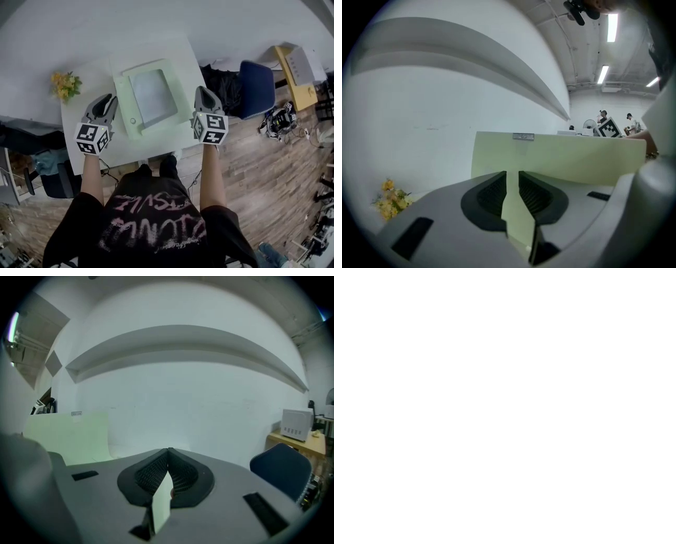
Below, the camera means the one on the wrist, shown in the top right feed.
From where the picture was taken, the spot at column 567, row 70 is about 198.5 cm away.
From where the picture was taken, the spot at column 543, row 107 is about 103.5 cm away.
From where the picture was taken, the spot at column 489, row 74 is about 41.9 cm away.
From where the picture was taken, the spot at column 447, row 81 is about 27.3 cm away.
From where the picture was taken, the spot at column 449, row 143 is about 30.6 cm away.
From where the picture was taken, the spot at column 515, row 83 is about 59.7 cm away.
